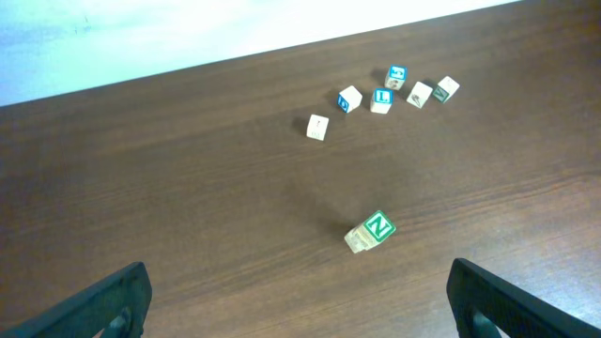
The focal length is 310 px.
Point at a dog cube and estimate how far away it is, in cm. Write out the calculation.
Position in the image: (349, 97)
Edges: (340, 106), (358, 91)
Span in pixels = sqrt((358 - 340)^2 + (106 - 91)^2) = 23 px
Physical span ≈ 4.1 cm
Depth = focal length * physical span / span in pixels = 310 * 4.1 / 23 = 55.3 cm
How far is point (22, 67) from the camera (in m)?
0.489
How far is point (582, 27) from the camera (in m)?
0.677
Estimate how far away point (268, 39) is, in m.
0.592
